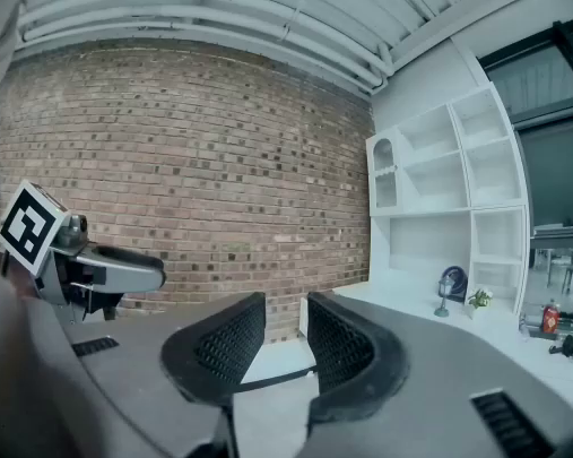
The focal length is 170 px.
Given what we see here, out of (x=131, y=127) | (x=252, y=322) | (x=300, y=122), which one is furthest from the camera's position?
(x=300, y=122)

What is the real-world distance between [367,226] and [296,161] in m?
0.843

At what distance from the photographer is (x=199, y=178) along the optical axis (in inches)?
35.21

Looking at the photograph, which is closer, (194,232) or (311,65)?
(194,232)

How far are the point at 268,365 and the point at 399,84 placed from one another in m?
2.547

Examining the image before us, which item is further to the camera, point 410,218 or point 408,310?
point 410,218

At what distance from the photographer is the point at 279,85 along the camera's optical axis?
1083 millimetres

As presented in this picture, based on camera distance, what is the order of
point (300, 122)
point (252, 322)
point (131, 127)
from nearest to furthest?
point (252, 322), point (131, 127), point (300, 122)

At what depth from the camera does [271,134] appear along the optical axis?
41.97 inches

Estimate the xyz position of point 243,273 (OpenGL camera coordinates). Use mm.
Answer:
(-258, -270, -1012)

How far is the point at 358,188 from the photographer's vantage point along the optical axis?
54.62 inches

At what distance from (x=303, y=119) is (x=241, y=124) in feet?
1.644

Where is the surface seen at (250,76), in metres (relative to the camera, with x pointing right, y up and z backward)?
(-0.270, 1.145, -0.987)

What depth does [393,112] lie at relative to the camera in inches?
50.74

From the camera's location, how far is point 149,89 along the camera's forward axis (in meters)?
0.715

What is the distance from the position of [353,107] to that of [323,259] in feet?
4.835

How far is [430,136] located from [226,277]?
1709 millimetres

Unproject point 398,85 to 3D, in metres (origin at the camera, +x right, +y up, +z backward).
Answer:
(1.124, 1.381, -1.174)

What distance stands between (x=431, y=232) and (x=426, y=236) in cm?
5.0

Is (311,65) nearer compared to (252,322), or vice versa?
(252,322)

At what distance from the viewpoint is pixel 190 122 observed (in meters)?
0.850

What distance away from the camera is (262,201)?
1052 millimetres

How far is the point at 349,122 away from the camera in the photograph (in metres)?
1.365
